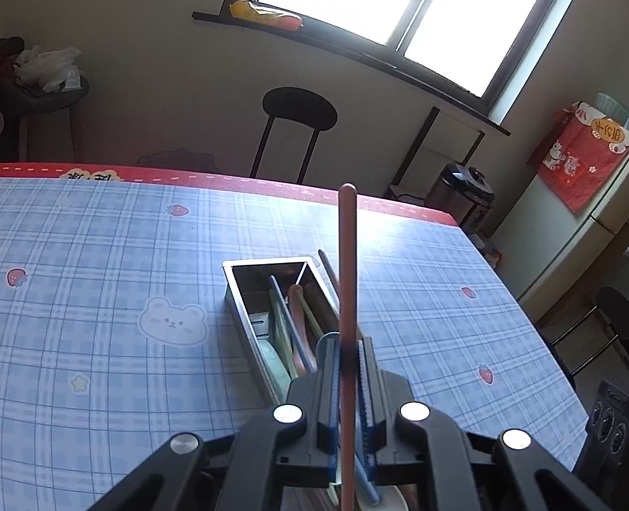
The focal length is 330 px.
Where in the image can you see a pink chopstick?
[348, 257]

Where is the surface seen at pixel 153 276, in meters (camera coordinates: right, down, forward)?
(-0.167, 0.020, 0.312)

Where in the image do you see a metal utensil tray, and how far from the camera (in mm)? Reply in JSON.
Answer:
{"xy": [265, 264], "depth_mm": 325}

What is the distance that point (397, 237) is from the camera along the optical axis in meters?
0.54

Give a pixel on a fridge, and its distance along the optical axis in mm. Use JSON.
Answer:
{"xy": [608, 193], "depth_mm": 1117}

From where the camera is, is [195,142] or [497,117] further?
[497,117]

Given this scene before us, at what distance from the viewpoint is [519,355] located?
0.41m

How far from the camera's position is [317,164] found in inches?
53.32

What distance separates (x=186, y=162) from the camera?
1.14 metres

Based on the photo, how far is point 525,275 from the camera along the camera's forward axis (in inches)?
61.64

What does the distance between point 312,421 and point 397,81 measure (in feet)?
4.45

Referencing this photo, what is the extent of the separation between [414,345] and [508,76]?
1720 millimetres

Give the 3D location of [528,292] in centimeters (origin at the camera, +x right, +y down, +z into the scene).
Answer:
(117.8, 19.6, 154.4)

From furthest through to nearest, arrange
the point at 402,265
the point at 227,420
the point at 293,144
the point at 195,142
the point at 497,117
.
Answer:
1. the point at 497,117
2. the point at 293,144
3. the point at 195,142
4. the point at 402,265
5. the point at 227,420

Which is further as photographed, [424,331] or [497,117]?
[497,117]

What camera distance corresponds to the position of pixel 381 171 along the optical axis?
1.47 meters

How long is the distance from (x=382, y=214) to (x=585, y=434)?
52.3 centimetres

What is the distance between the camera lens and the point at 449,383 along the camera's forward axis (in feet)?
1.10

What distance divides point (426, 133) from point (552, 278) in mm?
1048

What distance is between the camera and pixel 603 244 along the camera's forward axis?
54.47 inches
